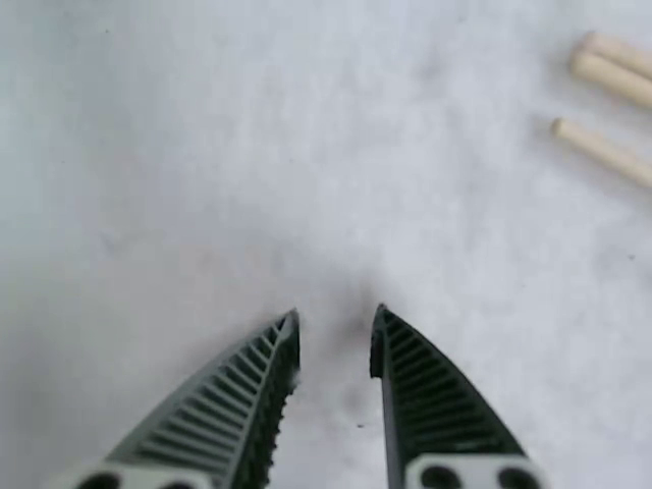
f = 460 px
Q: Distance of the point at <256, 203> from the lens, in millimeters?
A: 132 mm
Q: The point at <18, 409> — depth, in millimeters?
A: 149 mm
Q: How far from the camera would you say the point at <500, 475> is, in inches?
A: 2.9 in
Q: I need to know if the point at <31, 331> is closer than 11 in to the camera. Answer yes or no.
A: yes
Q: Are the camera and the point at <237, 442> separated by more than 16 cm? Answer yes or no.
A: no
